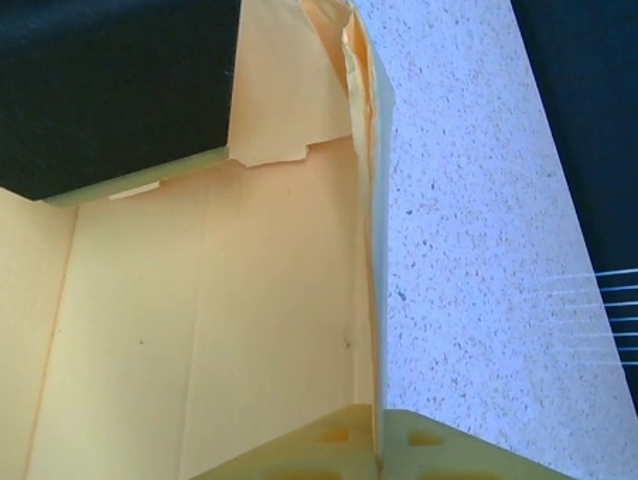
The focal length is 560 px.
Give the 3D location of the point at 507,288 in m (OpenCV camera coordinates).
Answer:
(0.131, 0.034, 0.375)

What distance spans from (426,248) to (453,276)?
0.032 meters

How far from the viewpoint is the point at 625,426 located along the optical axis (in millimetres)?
527

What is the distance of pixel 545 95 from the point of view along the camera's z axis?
48.9 centimetres

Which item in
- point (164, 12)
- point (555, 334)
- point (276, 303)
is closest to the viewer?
point (164, 12)

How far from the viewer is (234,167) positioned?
0.174 m

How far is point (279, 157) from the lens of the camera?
169 millimetres

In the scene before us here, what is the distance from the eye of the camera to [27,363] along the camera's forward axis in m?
0.160

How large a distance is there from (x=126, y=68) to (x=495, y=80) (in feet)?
1.242

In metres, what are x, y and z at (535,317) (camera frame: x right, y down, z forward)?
(0.163, 0.059, 0.404)

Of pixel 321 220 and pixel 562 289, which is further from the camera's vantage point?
pixel 562 289

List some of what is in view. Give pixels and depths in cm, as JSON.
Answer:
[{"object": "black housing", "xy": [74, 26], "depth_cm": 7.2}]

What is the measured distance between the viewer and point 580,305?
47.9cm

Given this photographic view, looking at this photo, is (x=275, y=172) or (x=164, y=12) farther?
(x=275, y=172)

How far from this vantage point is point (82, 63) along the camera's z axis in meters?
0.078

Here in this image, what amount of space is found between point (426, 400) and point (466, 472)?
23.0 centimetres

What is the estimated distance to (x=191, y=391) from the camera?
161mm
